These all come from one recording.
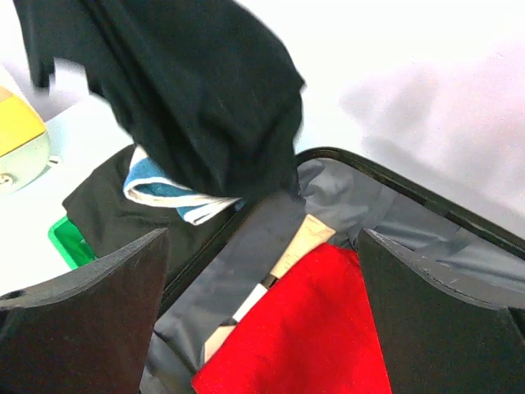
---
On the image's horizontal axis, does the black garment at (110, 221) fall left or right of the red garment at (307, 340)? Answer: Left.
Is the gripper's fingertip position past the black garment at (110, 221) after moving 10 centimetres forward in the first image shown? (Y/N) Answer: N.
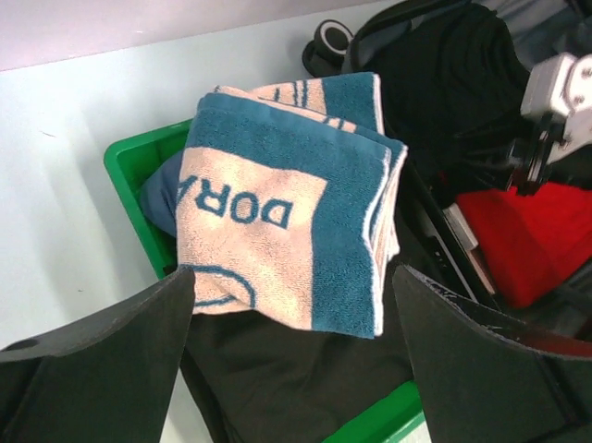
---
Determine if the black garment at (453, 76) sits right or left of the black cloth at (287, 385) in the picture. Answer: Right.
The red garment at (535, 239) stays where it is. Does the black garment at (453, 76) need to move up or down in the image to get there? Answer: Down.
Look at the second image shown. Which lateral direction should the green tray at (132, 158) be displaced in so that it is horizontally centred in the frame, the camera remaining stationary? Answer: Right.
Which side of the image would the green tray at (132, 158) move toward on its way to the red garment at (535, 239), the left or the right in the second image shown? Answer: Right.
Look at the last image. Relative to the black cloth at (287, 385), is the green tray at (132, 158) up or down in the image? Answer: Up.
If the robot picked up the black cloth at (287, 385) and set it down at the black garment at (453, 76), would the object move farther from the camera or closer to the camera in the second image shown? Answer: Farther.
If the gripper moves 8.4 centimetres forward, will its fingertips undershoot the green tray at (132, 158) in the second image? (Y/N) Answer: Y.
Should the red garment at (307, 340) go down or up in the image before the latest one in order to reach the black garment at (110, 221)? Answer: Up.
